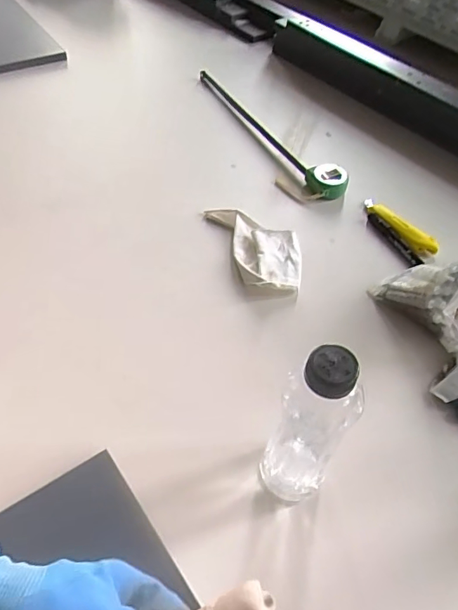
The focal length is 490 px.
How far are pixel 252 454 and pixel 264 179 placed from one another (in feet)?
1.709

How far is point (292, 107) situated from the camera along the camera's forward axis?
3.344 feet

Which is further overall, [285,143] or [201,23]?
[201,23]

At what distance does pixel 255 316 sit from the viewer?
0.691m

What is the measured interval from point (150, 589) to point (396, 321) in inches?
20.15

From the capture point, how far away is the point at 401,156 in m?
1.030

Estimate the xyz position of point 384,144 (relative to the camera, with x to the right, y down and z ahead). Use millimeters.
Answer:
(337, -346, 1051)

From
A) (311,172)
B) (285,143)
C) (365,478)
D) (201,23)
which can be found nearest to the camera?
(365,478)

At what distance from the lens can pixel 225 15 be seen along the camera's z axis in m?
1.370

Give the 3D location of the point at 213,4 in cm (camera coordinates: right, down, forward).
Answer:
(-4.3, -83.8, 135.3)

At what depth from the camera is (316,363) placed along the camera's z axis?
0.370 metres

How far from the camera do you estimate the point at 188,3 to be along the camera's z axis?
4.699 ft

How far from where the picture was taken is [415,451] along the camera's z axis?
564 millimetres

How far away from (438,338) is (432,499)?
0.220m

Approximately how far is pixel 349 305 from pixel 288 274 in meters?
0.102

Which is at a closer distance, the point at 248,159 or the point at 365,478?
the point at 365,478

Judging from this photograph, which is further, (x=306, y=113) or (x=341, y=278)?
(x=306, y=113)

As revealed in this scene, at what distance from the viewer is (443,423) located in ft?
1.987

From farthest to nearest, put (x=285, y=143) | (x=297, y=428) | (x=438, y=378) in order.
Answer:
1. (x=285, y=143)
2. (x=438, y=378)
3. (x=297, y=428)

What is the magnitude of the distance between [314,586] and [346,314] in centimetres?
35.5

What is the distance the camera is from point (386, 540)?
1.643 ft

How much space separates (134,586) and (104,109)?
3.253ft

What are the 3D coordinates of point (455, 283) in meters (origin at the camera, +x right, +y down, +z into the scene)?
(0.295, -0.029, 0.635)
